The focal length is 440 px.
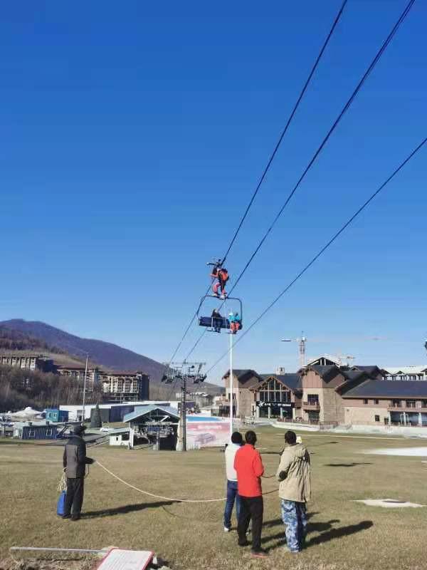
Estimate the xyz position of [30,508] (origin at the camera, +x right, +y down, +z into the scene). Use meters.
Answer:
(-4.96, 6.04, 11.99)

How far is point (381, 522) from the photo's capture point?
11242mm

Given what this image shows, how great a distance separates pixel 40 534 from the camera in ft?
31.9

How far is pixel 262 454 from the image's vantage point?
124ft

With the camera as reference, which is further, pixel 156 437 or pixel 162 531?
pixel 156 437

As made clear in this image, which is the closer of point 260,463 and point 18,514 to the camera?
point 260,463

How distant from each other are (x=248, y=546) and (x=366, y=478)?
12.8 meters

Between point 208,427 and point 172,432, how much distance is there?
1448 cm

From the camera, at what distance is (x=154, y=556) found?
7887mm

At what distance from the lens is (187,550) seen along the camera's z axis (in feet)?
29.2

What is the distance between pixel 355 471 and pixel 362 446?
30.1m

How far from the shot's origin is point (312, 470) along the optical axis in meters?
23.0

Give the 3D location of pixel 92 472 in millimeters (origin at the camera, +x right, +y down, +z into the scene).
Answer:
(-5231, 8102, 19219)

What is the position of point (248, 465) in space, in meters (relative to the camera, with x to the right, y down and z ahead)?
(0.74, 3.80, 9.34)

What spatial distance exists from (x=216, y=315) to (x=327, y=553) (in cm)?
2282

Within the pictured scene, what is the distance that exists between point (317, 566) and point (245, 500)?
5.94 feet

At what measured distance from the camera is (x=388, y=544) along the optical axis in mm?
9391

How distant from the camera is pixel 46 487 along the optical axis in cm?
1502

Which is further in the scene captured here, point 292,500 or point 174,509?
point 174,509

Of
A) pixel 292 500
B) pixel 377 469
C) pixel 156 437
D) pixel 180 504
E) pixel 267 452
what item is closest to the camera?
pixel 292 500

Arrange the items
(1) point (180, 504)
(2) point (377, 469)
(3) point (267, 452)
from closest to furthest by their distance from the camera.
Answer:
(1) point (180, 504) → (2) point (377, 469) → (3) point (267, 452)

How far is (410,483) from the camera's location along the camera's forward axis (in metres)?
18.8

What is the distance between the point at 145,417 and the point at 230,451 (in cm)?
5922
